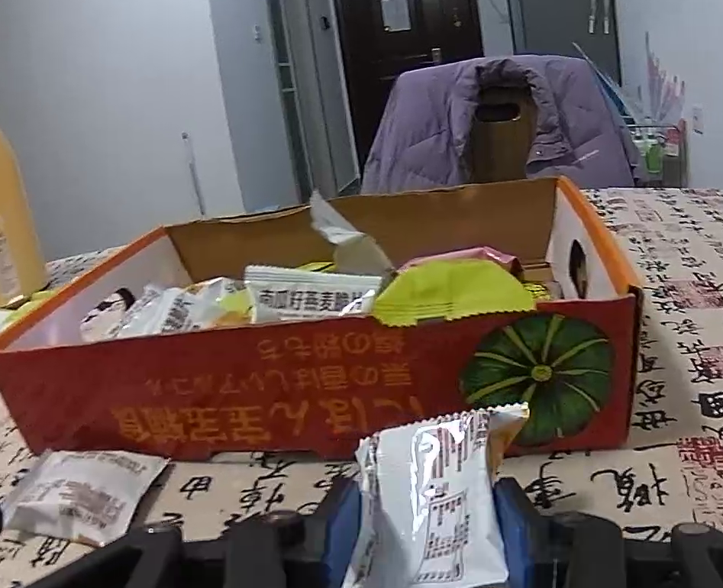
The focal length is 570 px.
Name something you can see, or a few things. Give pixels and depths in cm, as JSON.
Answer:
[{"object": "silver snack packet", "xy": [425, 509], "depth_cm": 12.8}]

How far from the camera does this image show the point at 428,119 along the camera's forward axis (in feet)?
3.897

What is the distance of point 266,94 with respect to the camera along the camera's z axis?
3.272 m

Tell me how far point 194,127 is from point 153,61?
446 mm

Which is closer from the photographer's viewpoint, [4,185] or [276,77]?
[4,185]

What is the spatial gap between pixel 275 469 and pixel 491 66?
1.071 metres

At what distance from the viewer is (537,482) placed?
0.679 feet

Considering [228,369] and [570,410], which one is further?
[228,369]

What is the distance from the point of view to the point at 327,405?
229mm

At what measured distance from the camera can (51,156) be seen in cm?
298.6

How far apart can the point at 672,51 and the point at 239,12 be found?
2250 mm

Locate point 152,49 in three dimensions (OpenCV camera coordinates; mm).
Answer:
(-1119, -1301, 2660)

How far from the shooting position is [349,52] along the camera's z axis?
4614mm

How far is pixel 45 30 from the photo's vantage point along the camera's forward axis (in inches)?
106.09

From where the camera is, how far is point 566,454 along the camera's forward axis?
0.218 metres

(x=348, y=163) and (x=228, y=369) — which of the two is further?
(x=348, y=163)

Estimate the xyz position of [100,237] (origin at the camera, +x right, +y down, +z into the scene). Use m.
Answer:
(-1.552, -0.361, 3.119)

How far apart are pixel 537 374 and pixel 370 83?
4842mm
